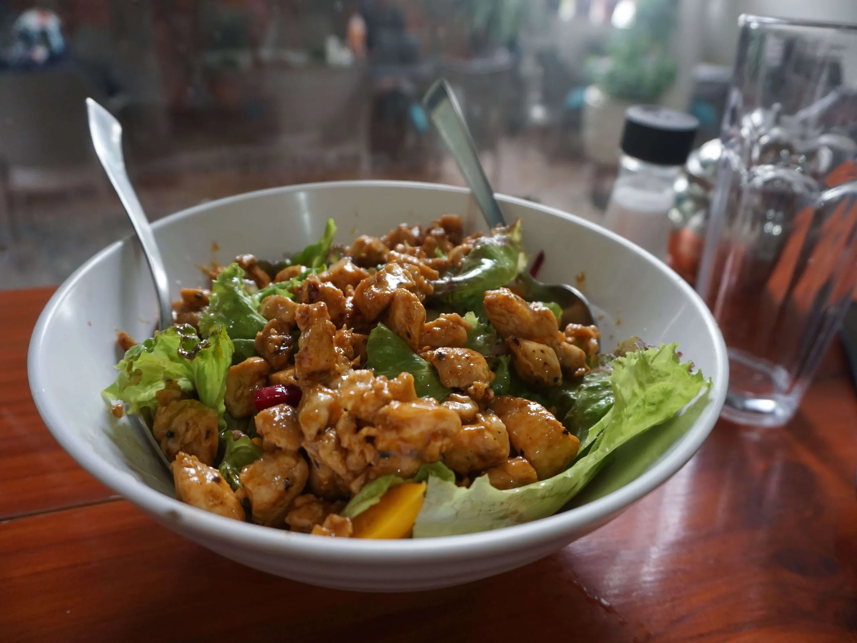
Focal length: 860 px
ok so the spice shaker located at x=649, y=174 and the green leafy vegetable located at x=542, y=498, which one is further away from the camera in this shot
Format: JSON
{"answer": "spice shaker"}
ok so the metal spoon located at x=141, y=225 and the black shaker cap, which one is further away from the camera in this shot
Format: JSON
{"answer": "black shaker cap"}
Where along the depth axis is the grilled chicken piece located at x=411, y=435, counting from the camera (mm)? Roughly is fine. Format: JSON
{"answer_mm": 251}
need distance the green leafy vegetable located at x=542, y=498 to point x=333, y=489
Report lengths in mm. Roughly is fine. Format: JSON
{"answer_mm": 65}
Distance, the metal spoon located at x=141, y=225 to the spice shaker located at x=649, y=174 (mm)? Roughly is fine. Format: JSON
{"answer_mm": 295}
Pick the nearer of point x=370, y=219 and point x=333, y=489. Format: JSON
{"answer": "point x=333, y=489"}
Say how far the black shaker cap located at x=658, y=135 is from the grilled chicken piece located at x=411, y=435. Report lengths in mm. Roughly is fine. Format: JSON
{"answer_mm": 268}
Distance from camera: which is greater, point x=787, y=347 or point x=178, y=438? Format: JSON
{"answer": "point x=787, y=347"}
